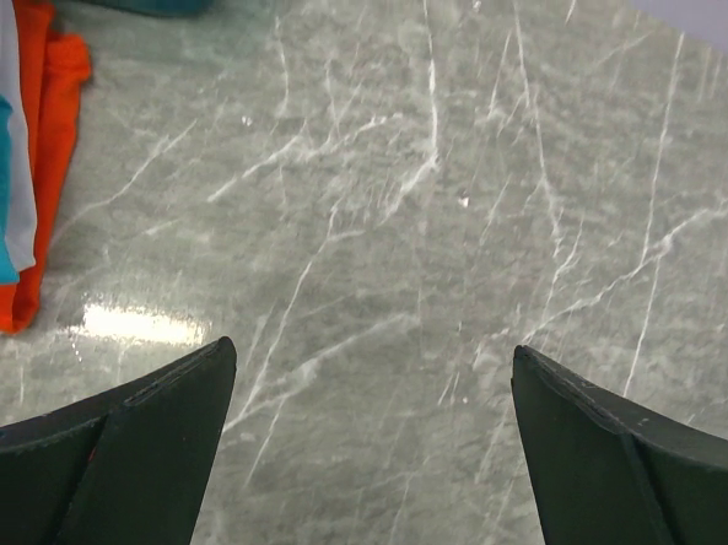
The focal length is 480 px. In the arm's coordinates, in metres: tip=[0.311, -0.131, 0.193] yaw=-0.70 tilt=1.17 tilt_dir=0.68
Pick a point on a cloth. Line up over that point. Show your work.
Cloth: pixel (64, 55)
Going straight down, the gripper lands at: (271, 386)
Gap right in the image ≈ -0.142 m
Gap up in the image ≈ 0.192 m
Image right, in the arm's axes = (cos(yaw), sin(yaw)) = (cos(-0.70), sin(-0.70)) = (0.765, -0.644)
Image up, in the arm's axes = (-sin(yaw), cos(yaw)) = (0.644, 0.765)
Move = gap right × image right + gap up × image up = -0.142 × (0.765, -0.644) + 0.192 × (0.644, 0.765) = (0.015, 0.238) m
New position = tip + move = (0.311, -0.131) + (0.015, 0.238) = (0.326, 0.107) m
Distance to move = √(0.015² + 0.238²) = 0.238 m
Lined up already (within 0.02 m)? 0.238 ≥ 0.02, so no
